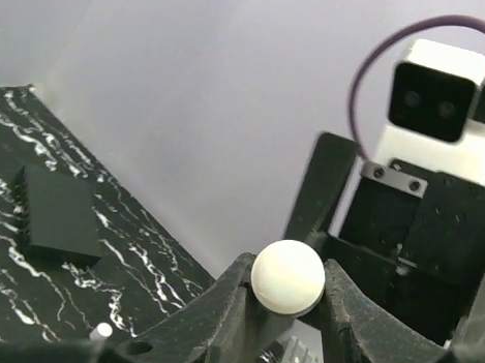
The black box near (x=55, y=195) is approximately one hundred eight millimetres in width.
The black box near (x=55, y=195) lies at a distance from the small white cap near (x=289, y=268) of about six hundred seventy millimetres.
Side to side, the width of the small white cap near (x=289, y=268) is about eighteen millimetres.
